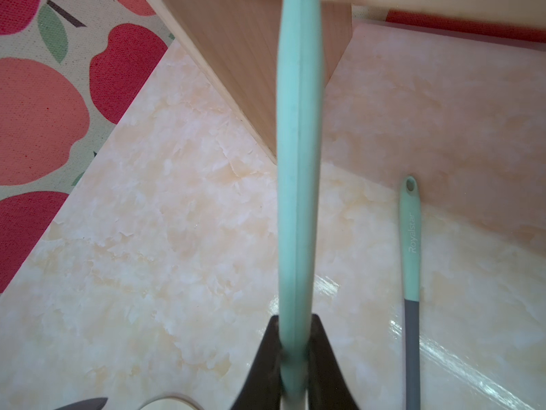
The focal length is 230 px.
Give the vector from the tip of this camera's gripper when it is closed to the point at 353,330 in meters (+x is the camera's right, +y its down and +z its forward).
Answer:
(0.068, 0.063, 0.118)

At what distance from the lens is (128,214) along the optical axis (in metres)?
0.351

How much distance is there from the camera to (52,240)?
1.278ft

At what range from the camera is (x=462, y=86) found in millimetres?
235

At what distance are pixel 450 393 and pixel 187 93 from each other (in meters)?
0.468

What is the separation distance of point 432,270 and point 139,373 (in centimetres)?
33.2

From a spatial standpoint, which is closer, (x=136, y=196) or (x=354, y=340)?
(x=354, y=340)

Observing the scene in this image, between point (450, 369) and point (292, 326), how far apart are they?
20.3cm

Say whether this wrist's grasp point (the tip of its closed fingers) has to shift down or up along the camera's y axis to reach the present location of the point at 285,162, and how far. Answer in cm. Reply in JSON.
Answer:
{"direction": "up", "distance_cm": 5.7}

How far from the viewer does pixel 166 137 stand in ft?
1.209

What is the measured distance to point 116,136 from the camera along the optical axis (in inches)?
16.13

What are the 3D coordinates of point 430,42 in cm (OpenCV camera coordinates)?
(19.5, -18.8, 26.2)

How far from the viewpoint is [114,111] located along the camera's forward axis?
475mm

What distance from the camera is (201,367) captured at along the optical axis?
10.07 inches

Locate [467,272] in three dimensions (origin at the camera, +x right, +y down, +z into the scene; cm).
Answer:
(17.6, 5.7, 19.4)

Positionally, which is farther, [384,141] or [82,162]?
[82,162]

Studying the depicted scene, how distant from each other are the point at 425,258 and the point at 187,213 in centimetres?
28.3

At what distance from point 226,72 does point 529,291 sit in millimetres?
291

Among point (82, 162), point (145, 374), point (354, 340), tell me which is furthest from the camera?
point (82, 162)

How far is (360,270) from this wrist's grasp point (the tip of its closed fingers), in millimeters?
153

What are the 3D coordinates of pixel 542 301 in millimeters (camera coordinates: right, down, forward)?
(221, 74, 172)

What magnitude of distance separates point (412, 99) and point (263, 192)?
20.3 cm

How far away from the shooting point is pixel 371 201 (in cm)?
23.8

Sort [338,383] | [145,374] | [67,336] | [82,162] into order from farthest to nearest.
[82,162] → [67,336] → [145,374] → [338,383]

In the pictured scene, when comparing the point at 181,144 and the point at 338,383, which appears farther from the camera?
the point at 181,144

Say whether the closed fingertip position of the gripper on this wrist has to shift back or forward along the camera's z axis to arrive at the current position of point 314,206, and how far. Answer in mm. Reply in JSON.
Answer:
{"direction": "back", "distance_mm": 38}

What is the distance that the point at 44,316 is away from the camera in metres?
0.351
